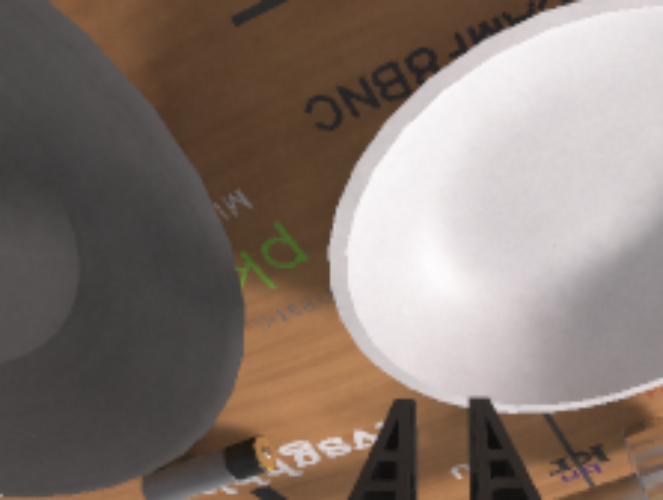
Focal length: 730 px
Depth estimate for the bowl at <596, 200>, please. In centimeters, please. A rough figure will do. Leave out the unit.
Answer: 14
Depth estimate for the surface at <319, 281>, please. In centimeters, please. A rough figure will do. Leave out the unit.
Answer: 16
Depth estimate for the surface at <34, 153>, please. In centimeters, please. A rough figure will do. Leave out the unit.
Answer: 13
